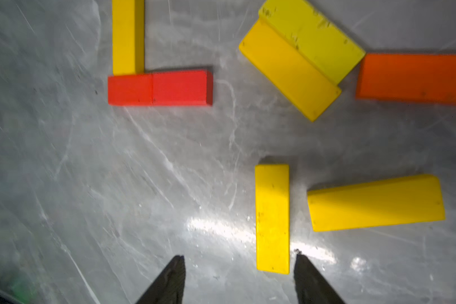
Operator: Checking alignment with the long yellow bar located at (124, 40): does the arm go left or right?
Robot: left
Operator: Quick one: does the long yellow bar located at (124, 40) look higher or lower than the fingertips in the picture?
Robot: higher
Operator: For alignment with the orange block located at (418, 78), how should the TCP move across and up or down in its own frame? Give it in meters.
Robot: right 0.131, up 0.076
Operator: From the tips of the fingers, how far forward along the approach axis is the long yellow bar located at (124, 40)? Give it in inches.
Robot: 6.6
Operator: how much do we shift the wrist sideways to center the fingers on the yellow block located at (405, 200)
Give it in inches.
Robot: right 5.0
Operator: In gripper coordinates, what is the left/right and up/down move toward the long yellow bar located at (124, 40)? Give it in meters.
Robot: left 0.114, up 0.103
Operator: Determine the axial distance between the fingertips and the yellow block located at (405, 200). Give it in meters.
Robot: 0.051
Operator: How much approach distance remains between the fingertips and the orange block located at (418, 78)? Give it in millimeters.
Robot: 82
